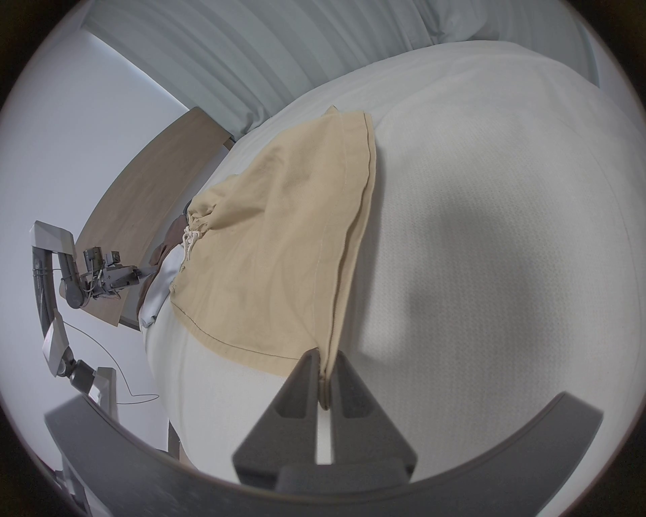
Prompt: For my depth test, please say which of the point at (x=428, y=283) and the point at (x=239, y=411) is the farther object. Answer in a sentence.
Response: Depth comparison of the point at (x=428, y=283) and the point at (x=239, y=411): the farther is the point at (x=239, y=411).

Prompt: What distance is the point at (x=371, y=283) from the camera at? Round it. Answer in a sentence.
Response: In this image, the depth of the point at (x=371, y=283) is roughly 10 centimeters.

Prompt: Let me check the distance from the point at (x=254, y=110) to the point at (x=347, y=352). Round it. Answer in a sentence.
Response: The vector from the point at (x=254, y=110) to the point at (x=347, y=352) has a length of 149 centimeters.

